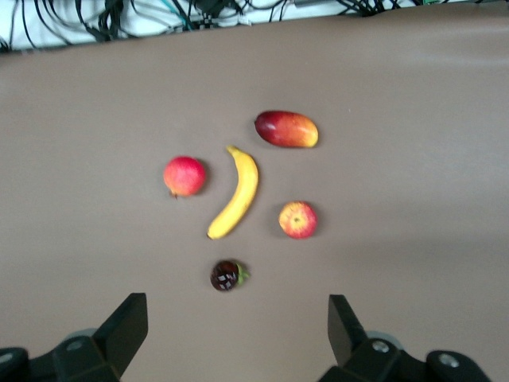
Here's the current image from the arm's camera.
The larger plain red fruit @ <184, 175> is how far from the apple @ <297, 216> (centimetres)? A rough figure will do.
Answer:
22
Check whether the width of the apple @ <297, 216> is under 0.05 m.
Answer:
No.
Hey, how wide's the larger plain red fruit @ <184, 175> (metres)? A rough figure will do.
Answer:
0.08
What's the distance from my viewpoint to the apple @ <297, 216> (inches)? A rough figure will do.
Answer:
22
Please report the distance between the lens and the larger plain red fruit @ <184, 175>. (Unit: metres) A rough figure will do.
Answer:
0.58
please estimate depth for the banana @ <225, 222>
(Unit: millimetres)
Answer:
609
